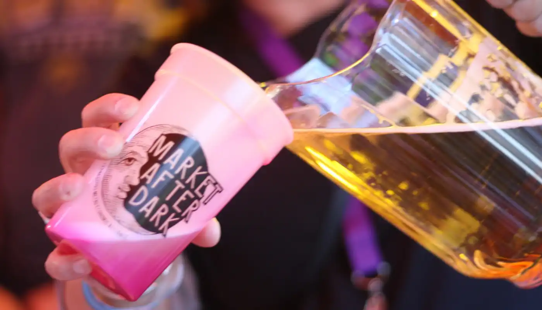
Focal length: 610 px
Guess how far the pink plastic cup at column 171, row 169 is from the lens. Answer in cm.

28.9 cm.

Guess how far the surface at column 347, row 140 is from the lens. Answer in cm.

33.3 cm.

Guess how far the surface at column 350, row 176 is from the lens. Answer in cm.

35.3 cm.

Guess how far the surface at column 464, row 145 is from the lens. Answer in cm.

33.8 cm.

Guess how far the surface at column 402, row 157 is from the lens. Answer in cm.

34.2 cm.

